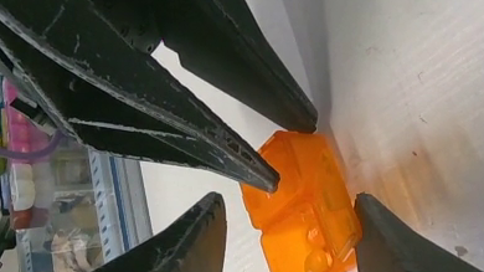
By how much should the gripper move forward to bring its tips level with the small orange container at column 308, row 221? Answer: 0.010 metres from the fingertips.
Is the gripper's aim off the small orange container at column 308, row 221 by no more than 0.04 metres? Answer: yes
